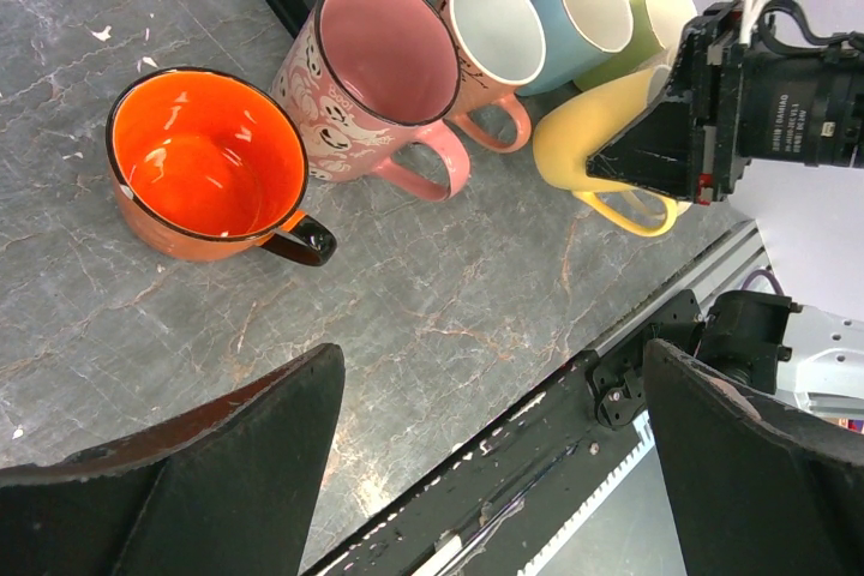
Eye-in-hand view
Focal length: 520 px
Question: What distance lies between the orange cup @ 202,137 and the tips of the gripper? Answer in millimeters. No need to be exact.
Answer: 252 millimeters

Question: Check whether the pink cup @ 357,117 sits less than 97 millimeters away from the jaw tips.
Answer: no

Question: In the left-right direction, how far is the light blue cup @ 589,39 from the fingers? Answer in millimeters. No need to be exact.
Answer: 81 millimeters right

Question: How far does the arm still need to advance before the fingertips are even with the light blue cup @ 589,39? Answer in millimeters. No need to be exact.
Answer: 351 millimeters

